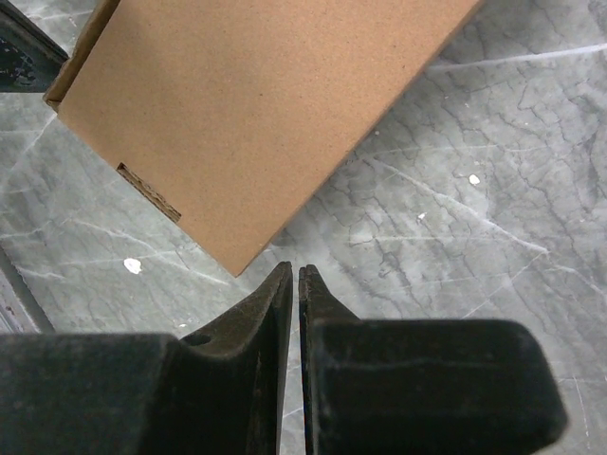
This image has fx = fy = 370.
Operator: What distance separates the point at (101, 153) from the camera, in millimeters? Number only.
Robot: 137
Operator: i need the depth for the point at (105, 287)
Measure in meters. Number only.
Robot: 0.213
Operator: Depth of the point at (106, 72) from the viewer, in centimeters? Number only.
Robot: 12.9
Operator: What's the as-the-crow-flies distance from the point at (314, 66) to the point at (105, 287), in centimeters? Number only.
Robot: 17.5
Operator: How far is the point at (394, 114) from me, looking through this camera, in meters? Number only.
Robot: 0.165
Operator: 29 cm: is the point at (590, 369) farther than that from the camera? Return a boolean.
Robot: false
